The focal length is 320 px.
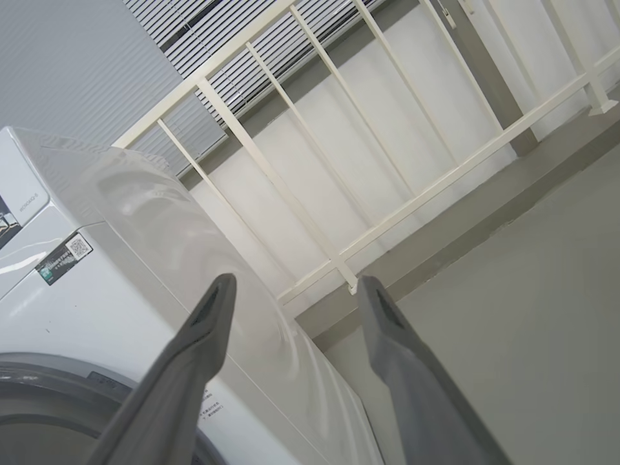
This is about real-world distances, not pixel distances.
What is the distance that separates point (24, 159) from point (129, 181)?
20.2cm

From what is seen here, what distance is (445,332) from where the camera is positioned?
90.8 centimetres

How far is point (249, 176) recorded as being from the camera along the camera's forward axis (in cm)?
116.5

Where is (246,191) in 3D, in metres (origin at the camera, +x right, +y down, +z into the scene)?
(-0.240, -0.153, 1.180)

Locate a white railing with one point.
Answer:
[363, 116]

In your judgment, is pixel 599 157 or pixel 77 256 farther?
pixel 599 157

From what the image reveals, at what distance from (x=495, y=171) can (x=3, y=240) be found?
4.970ft

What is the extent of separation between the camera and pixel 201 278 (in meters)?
0.487

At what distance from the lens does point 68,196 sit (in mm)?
315

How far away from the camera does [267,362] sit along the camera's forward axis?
0.501m

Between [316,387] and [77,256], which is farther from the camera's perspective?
[316,387]

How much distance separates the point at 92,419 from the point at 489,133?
1.402 metres

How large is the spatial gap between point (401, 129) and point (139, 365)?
1140 mm

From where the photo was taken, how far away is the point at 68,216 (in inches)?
11.64

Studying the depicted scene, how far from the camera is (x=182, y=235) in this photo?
21.02 inches

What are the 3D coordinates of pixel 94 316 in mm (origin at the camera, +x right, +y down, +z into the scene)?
(-219, 85, 306)

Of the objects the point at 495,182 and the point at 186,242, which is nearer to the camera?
the point at 186,242

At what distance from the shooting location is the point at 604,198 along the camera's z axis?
0.926 metres
